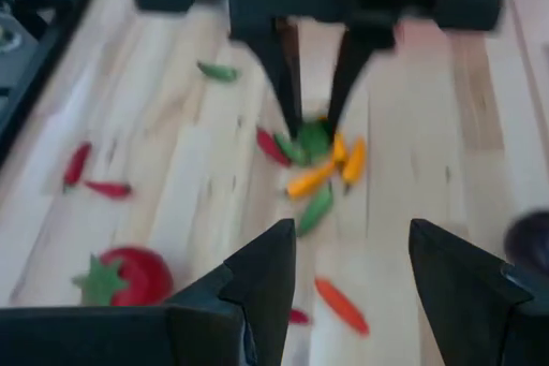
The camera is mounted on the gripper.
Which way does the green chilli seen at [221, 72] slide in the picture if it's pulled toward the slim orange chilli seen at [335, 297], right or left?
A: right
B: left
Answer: A
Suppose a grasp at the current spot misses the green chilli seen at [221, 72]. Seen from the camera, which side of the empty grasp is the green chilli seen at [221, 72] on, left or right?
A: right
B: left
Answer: B
